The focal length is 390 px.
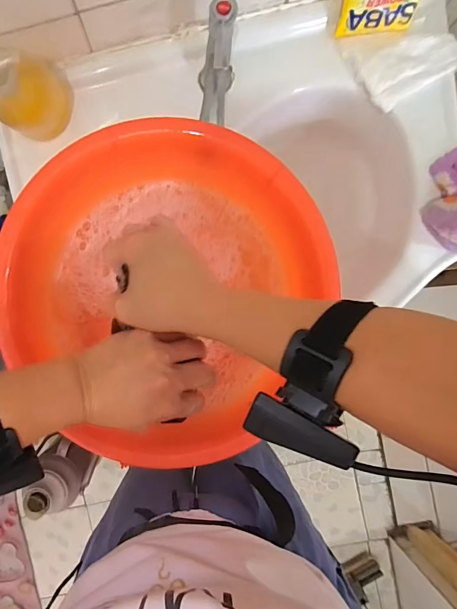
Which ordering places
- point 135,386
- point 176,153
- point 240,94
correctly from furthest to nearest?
1. point 240,94
2. point 176,153
3. point 135,386

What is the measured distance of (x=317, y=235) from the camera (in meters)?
0.433

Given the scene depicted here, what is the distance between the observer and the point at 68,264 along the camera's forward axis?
19.12 inches

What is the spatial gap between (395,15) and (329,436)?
53.1 centimetres

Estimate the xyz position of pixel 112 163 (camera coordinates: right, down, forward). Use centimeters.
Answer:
(-12.9, -15.1, 42.4)

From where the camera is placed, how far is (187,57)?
521 mm

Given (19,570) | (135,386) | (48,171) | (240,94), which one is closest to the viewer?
(135,386)

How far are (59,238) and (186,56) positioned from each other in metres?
0.283

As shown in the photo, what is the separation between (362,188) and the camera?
641 mm

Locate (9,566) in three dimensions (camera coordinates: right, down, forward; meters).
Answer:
(-0.731, 0.875, 1.126)

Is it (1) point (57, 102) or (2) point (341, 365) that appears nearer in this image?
(2) point (341, 365)

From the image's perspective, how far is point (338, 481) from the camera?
125.4 centimetres

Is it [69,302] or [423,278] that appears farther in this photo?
[423,278]

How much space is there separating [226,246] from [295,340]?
0.948ft

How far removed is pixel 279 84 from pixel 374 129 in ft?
0.481

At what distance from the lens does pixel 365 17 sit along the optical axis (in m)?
0.534

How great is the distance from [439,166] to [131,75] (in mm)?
418

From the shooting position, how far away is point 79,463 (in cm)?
93.0

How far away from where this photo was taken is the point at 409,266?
563mm

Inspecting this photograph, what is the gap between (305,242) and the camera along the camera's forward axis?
0.445 meters

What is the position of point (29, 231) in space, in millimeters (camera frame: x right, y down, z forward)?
(-219, -78, 405)

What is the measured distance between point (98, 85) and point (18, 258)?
0.266 metres

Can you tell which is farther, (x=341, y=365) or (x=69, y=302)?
(x=69, y=302)
